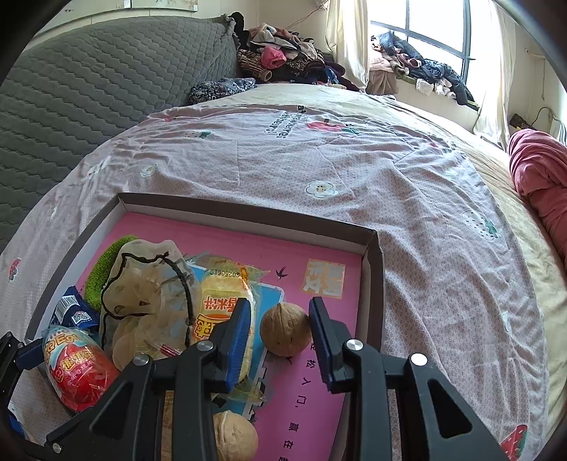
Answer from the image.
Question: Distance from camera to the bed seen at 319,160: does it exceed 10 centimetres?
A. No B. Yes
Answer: B

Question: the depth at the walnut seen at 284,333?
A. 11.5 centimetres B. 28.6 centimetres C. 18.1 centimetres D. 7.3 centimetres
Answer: A

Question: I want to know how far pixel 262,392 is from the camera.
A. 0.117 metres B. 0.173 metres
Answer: A

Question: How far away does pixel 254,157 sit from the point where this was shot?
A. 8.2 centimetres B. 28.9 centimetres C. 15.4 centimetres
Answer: B

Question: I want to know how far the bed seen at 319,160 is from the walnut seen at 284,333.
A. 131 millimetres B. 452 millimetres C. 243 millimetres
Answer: C

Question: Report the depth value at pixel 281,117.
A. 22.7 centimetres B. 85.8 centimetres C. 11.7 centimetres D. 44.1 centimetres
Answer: D

